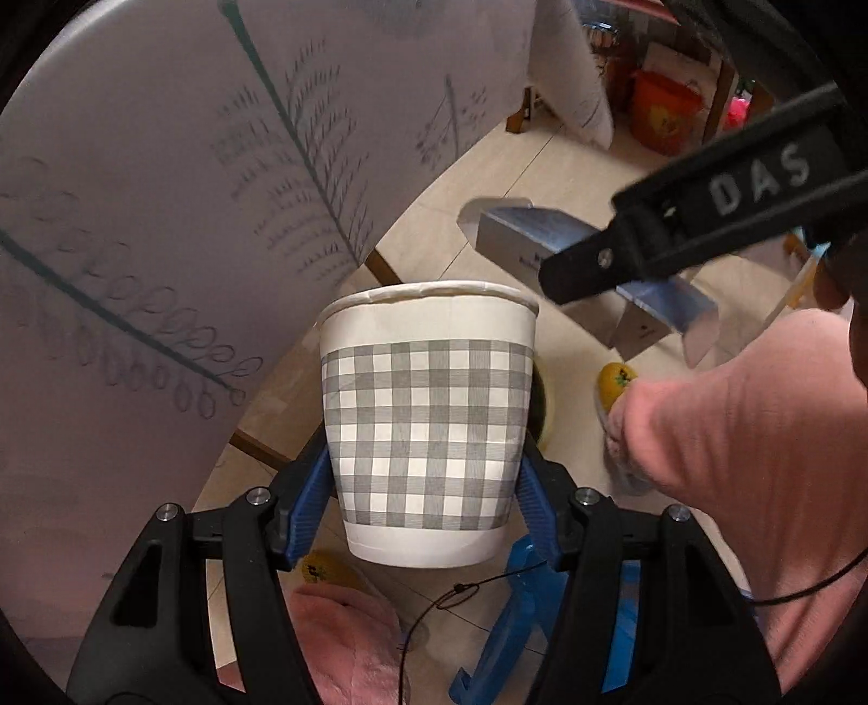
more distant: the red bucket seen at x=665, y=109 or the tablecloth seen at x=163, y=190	red bucket
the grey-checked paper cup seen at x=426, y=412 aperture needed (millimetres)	62
